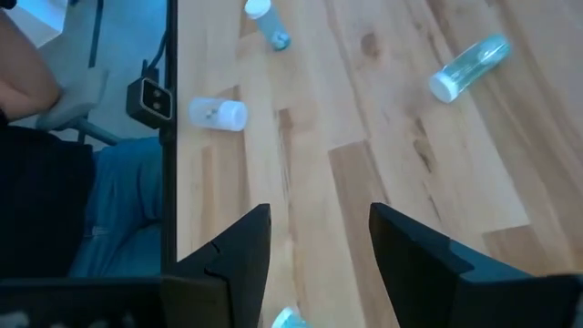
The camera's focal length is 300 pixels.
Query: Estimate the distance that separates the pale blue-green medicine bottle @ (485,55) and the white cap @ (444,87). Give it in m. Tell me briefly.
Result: They're about 0.044 m apart.
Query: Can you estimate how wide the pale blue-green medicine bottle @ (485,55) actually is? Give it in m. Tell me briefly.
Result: 0.022 m, roughly.
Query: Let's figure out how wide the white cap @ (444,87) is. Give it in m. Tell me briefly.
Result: 0.027 m wide.
